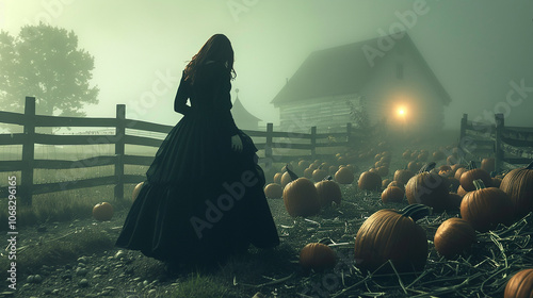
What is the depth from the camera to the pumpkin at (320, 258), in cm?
324.4
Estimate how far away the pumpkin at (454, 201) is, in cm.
512.9
